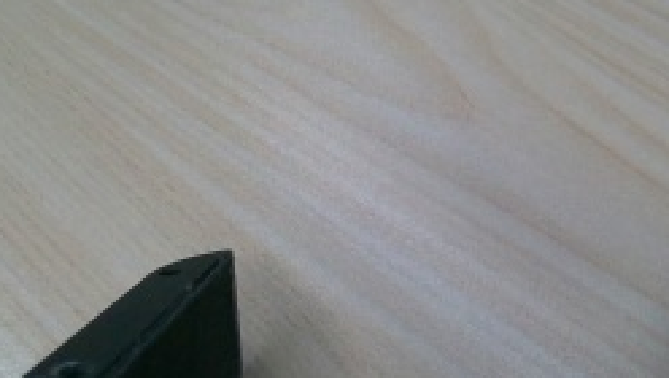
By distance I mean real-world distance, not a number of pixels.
Measured point to point, the spot at column 470, row 93 and the spot at column 567, row 344 are 6.0 centimeters apart.
The estimated depth of the spot at column 470, row 93 from the camera is 13.1 centimeters.
Taking depth into account, the spot at column 349, row 68 and the spot at column 430, row 360 are 7.0 centimeters apart.
The distance from the camera to the spot at column 430, row 360 is 9.9 centimeters.
The depth of the spot at column 567, row 344 is 9.7 centimeters.
The distance from the camera to the spot at column 225, row 341 is 8.5 centimeters.
